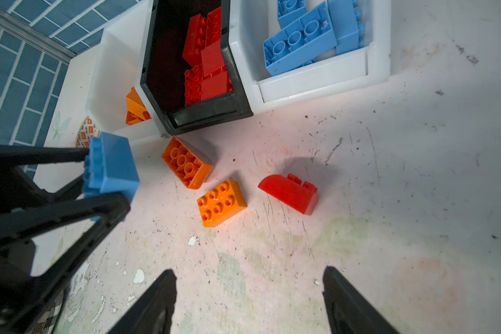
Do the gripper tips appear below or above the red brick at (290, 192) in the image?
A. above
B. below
B.

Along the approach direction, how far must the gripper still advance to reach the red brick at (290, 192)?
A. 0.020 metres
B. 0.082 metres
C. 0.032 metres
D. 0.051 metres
B.

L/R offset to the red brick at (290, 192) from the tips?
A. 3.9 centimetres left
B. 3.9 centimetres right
B.

